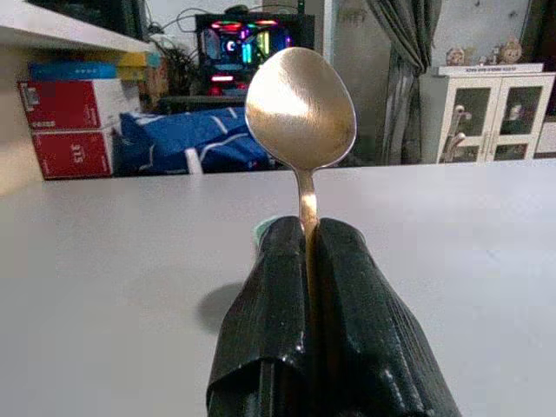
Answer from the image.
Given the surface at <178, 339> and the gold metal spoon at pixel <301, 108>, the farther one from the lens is the surface at <178, 339>.
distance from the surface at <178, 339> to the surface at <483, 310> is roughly 29.8 centimetres
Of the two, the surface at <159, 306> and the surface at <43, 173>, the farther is the surface at <43, 173>.
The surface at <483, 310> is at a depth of 35.0 centimetres.
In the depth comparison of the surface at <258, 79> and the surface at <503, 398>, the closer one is the surface at <258, 79>.
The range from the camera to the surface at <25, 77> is 76.7 centimetres.
